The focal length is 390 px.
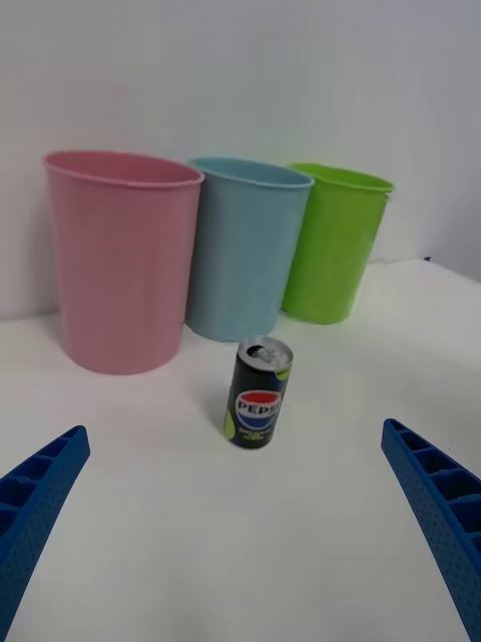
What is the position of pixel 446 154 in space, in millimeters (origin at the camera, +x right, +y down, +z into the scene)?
(451, -366, 849)

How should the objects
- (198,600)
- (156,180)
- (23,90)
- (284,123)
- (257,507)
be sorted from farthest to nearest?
1. (284,123)
2. (156,180)
3. (23,90)
4. (257,507)
5. (198,600)

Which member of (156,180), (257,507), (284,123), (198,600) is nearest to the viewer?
(198,600)

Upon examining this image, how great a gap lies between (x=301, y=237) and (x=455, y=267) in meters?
0.784

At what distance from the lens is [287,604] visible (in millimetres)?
270

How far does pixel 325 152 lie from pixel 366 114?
0.099 metres

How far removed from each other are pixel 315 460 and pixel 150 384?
202 mm

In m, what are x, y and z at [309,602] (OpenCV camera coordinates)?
(0.049, 0.195, 0.273)

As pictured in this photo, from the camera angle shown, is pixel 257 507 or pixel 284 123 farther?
pixel 284 123

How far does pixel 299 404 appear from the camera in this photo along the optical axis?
1.520 feet

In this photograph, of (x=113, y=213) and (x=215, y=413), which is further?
(x=215, y=413)

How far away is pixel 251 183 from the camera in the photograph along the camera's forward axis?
440mm

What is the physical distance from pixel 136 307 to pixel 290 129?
0.386 meters

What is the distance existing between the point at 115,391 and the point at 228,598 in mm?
243

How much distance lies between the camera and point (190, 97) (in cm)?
50.4

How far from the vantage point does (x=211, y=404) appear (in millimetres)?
444

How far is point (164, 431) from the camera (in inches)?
15.71

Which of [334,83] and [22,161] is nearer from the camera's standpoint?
[22,161]

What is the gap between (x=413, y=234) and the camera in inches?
37.29

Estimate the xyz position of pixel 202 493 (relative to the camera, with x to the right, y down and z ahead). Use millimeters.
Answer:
(-31, 147, 341)

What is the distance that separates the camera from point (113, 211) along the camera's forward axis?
14.19 inches

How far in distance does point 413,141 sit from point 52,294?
2.359ft

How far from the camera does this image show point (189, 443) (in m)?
0.390
